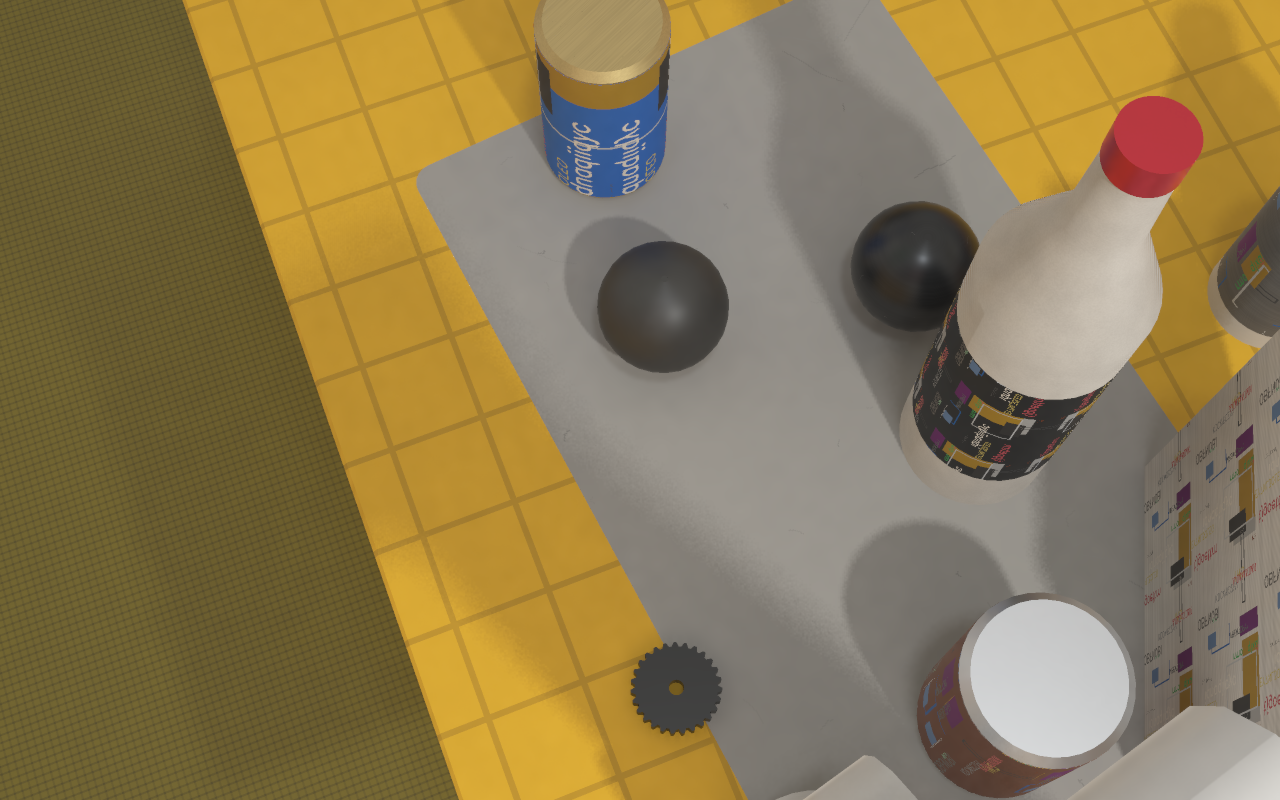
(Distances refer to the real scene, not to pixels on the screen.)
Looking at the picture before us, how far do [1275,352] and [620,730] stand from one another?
341 mm

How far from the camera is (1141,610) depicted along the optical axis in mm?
779

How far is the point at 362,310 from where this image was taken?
0.833 m

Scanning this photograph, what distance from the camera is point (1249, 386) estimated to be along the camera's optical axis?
66.6 centimetres

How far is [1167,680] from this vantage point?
0.731 metres

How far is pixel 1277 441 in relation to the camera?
628 millimetres

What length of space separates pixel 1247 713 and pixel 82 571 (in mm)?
1419

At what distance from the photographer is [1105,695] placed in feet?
2.145

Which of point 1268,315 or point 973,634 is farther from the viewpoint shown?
point 1268,315

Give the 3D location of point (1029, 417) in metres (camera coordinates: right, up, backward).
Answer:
(0.167, -0.008, -0.678)

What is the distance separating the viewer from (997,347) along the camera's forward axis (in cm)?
63.8

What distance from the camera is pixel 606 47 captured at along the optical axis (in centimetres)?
74.9

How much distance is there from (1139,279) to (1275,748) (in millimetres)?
319

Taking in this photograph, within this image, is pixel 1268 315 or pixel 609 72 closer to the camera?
pixel 609 72

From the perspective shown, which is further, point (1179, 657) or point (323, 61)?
point (323, 61)

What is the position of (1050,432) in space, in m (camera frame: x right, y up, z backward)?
(0.182, -0.014, -0.699)

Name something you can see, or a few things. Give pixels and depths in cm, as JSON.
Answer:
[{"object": "bottle", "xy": [1048, 314], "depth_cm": 60.9}, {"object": "can", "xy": [1026, 696], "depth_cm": 65.3}]
